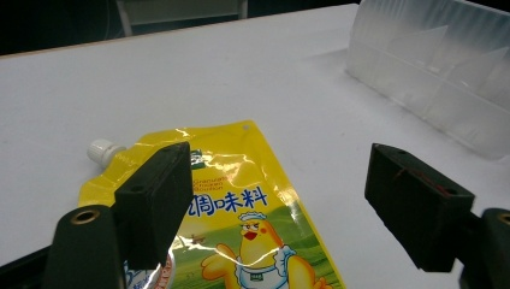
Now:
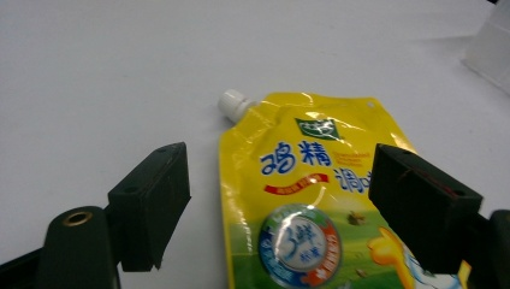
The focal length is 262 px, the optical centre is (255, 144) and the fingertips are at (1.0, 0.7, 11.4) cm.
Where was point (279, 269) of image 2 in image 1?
out of view
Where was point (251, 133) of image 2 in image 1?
[119, 176]
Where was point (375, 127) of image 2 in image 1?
[245, 148]
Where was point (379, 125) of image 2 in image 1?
[249, 146]
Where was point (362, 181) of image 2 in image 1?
[217, 203]
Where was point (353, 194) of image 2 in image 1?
[199, 218]
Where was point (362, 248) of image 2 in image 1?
[195, 268]
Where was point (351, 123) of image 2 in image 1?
[222, 149]
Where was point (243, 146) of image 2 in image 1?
[108, 191]
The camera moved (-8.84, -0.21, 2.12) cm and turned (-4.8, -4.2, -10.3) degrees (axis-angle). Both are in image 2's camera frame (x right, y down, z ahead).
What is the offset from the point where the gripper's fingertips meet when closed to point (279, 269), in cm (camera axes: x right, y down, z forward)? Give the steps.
Same point in image 1: out of view, so can't triangulate
Depth: about 12.4 cm
Right of the camera = (x - centre x) * depth / focal length = (279 - 255) * 12.4 / 262 = 1.1 cm
Down from the camera = (y - centre y) * depth / focal length = (269 - 144) * 12.4 / 262 = 5.9 cm
From the fingertips = (right, down, depth) - fingertips = (1.1, 5.9, 12.4) - (1.0, 0.7, 11.4) = (0.1, 5.2, 1.0) cm
If I closed now, would that point be between the fingertips? no
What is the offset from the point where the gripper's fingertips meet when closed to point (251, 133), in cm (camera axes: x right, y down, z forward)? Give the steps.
Same point in image 1: (119, 176)
Lens distortion: small
With the camera's turn undone = (119, 176) rotated by (4.8, 4.2, 10.3) degrees = (141, 131)
Shift in x = 141 - 251 = -110 px
Pixels from centre = 141 - 255 = -114 px
Depth = (focal length * move right - pixels from centre * move ahead) / shift = (262 * (-8.84) - (-114) * 2.12) / (-110) = (-2316.08 - (-241.68)) / (-110) = -2074.4 / (-110) = 18.9 cm
Right of the camera = (x - centre x) * depth / focal length = (251 - 255) * 18.9 / 262 = -0.3 cm
Down from the camera = (y - centre y) * depth / focal length = (133 - 144) * 18.9 / 262 = -0.8 cm
From the fingertips = (right, down, depth) - fingertips = (-0.3, -0.8, 18.9) - (1.0, 0.7, 11.4) = (-1.3, -1.5, 7.5) cm
If I closed now, would that point be between the fingertips? no
